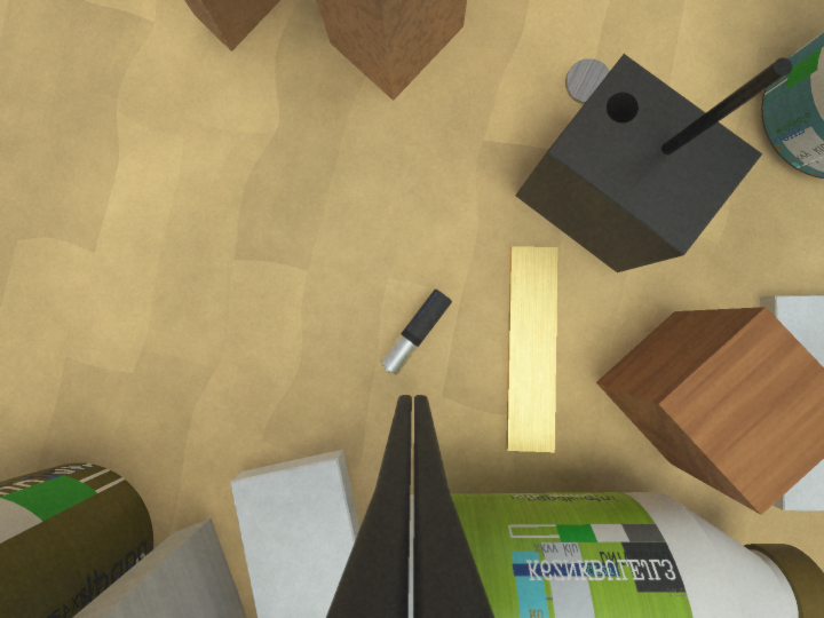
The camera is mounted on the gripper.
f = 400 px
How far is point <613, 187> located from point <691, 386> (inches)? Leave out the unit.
3.0
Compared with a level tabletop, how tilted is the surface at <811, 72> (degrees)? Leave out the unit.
90
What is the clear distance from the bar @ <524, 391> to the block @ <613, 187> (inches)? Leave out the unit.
0.3
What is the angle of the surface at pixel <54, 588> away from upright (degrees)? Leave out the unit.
3
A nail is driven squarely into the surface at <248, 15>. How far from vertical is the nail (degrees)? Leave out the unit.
79
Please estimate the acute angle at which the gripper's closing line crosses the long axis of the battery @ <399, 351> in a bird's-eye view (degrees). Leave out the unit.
53
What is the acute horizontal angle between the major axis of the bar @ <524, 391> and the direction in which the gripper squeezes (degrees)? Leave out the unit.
89
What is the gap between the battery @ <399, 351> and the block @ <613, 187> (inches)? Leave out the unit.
2.4
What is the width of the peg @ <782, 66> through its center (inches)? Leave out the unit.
0.2
